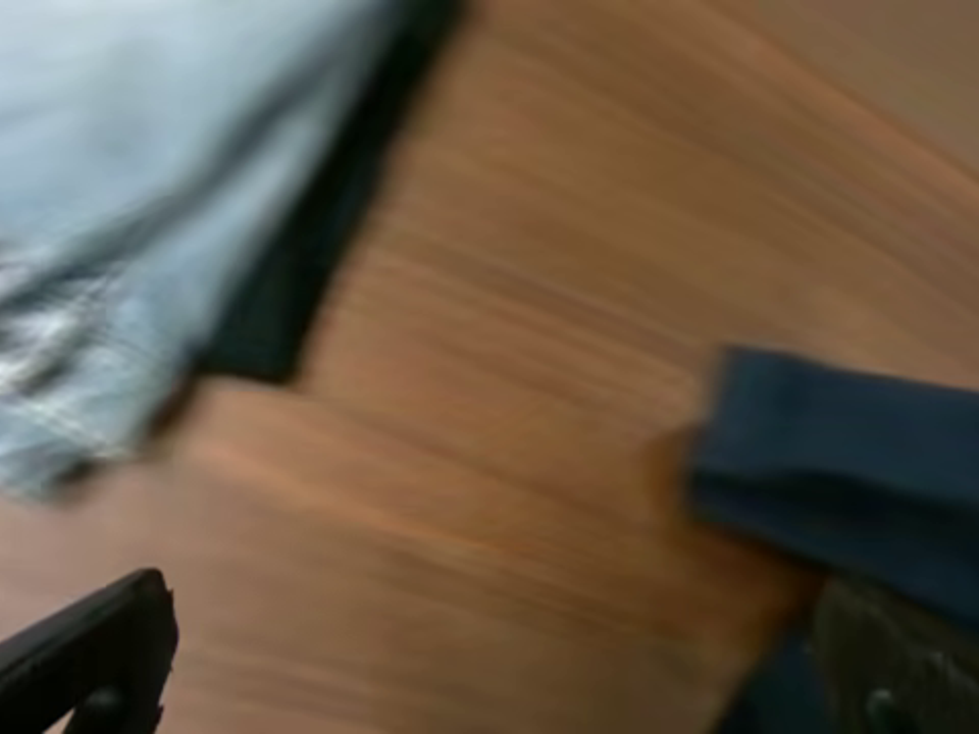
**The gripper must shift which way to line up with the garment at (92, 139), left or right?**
Left

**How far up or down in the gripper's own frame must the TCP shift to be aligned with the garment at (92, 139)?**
Up 4.1 cm

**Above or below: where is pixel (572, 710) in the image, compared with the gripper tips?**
Below

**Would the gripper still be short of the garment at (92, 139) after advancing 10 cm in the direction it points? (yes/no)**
Yes

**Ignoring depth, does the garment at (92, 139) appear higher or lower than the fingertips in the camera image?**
Higher

